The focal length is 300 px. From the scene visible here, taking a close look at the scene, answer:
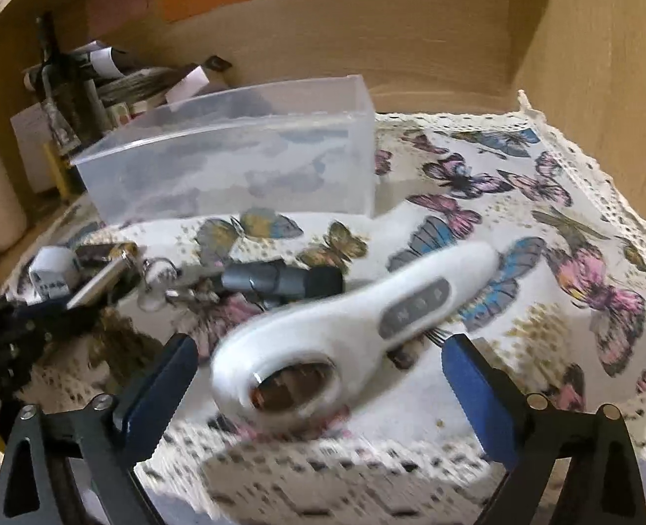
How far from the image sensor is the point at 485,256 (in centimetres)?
13.5

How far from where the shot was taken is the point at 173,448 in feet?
0.318

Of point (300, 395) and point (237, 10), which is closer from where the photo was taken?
point (300, 395)

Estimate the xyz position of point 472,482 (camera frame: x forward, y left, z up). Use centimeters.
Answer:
(7.7, -5.3, -7.9)

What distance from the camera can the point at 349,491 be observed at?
8.3cm

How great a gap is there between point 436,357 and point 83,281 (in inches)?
9.44

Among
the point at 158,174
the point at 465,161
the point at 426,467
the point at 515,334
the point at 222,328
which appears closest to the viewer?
the point at 426,467

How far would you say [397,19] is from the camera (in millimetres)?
309

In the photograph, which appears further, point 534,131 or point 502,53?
point 502,53

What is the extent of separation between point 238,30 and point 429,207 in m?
0.382

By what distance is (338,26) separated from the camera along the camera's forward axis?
32.7cm

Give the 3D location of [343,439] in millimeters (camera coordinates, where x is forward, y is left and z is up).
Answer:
(99, -8, -66)

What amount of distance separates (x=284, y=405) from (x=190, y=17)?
51.2 centimetres

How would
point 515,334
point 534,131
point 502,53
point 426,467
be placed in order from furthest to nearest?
point 502,53
point 534,131
point 515,334
point 426,467

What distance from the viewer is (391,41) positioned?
0.334m

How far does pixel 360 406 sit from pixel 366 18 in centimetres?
44.4

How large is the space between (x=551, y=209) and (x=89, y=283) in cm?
34.9

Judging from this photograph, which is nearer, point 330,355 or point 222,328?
point 330,355

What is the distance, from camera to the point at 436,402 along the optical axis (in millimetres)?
107

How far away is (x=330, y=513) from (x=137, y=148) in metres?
0.243

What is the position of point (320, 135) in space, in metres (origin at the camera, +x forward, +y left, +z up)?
(0.174, 0.001, 0.077)

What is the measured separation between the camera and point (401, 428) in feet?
0.329

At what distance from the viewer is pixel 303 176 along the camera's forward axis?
196mm
